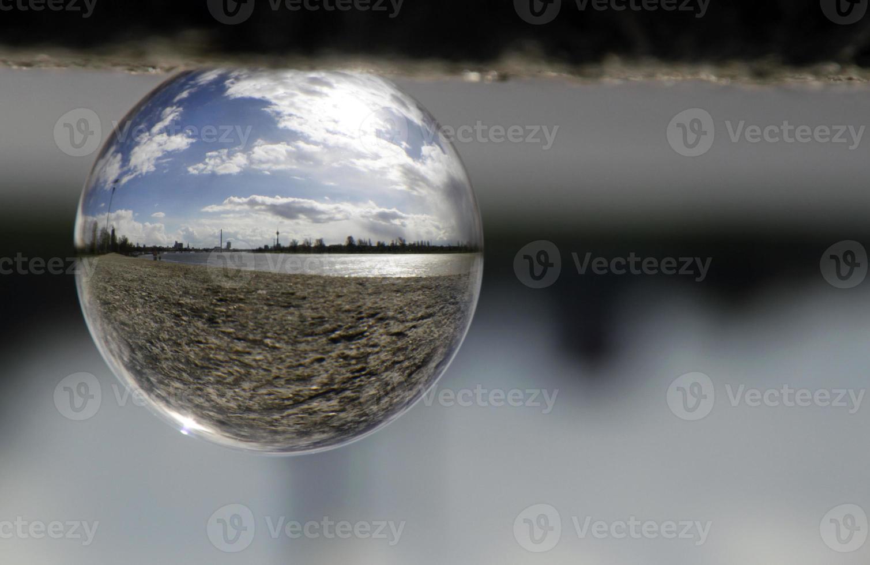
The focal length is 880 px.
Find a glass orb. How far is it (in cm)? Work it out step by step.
Location: (277, 254)
Endpoints: (75, 240), (478, 268)
Size in the image = sqrt((478 - 75)^2 + (268 - 240)^2) = 404 px
Physical size: about 8.0 cm
Distance from the camera = focal length * physical size / size in the image = 880 * 8.0 / 404 = 17.4 cm
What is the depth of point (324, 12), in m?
0.17
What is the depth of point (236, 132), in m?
0.17
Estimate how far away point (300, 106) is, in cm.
17.3
